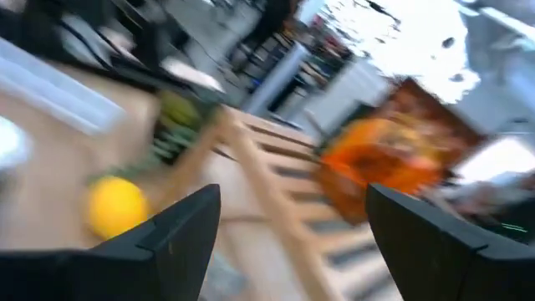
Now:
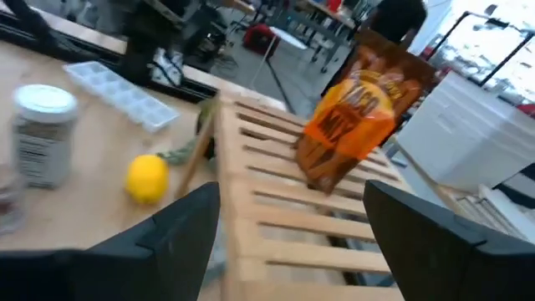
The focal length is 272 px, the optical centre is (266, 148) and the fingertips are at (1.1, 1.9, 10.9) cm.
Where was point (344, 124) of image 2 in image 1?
[381, 166]
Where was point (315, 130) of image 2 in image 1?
[345, 167]
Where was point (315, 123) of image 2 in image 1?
[344, 159]
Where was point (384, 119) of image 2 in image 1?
[423, 167]
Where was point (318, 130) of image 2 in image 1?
[348, 166]
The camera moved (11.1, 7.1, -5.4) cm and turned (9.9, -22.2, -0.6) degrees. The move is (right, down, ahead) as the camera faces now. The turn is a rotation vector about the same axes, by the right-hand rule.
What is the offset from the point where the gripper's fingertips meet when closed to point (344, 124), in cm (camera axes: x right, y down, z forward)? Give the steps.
In image 1: (381, 166)
Lens distortion: small
With the camera's turn undone = (381, 166) rotated by (-9.9, 22.2, 0.6) degrees = (546, 231)
Disparity in x = 546 - 344 = 202 px
Pixels from centre = 546 - 266 = 280 px
Depth = (focal length * move right - pixels from centre * move ahead) / disparity = (272 * 11.1 - 280 * (-5.4)) / 202 = (3019.2 - (-1512)) / 202 = 4531.2 / 202 = 22.4 cm
Right of the camera = (x - centre x) * depth / focal length = (344 - 266) * 22.4 / 272 = 6.4 cm
Down from the camera = (y - centre y) * depth / focal length = (124 - 148) * 22.4 / 272 = -2.0 cm
Offset = (right, down, depth) - fingertips = (6.4, -2.0, 22.4) - (1.1, 1.9, 10.9) = (5.3, -3.9, 11.5) cm
Between the fingers? no
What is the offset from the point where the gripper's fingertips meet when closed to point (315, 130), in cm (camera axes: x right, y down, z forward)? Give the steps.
In image 1: (345, 167)
Lens distortion: small
With the camera's turn undone = (345, 167) rotated by (-9.9, 22.2, 0.6) degrees = (487, 228)
Disparity in x = 487 - 315 = 172 px
Pixels from centre = 487 - 266 = 221 px
Depth = (focal length * move right - pixels from centre * move ahead) / disparity = (272 * 11.1 - 221 * (-5.4)) / 172 = (3019.2 - (-1193.4)) / 172 = 4212.6 / 172 = 24.5 cm
Right of the camera = (x - centre x) * depth / focal length = (315 - 266) * 24.5 / 272 = 4.4 cm
Down from the camera = (y - centre y) * depth / focal length = (130 - 148) * 24.5 / 272 = -1.6 cm
Offset = (right, down, depth) - fingertips = (4.4, -1.6, 24.5) - (1.1, 1.9, 10.9) = (3.3, -3.5, 13.6) cm
Between the fingers? no
